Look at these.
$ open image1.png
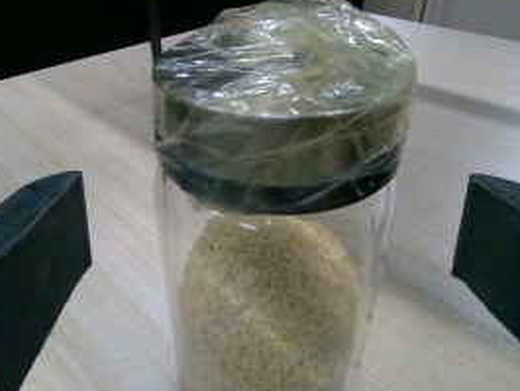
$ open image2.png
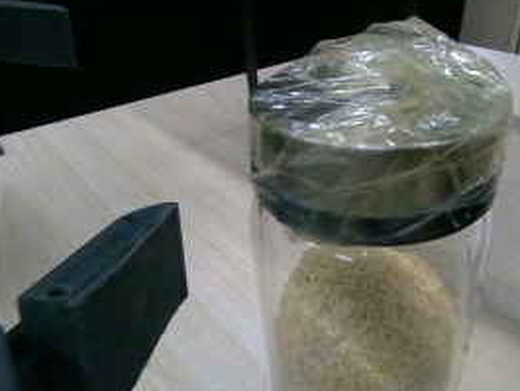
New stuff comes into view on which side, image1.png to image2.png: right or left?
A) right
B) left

B)

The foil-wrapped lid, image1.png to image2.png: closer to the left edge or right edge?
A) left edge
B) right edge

B)

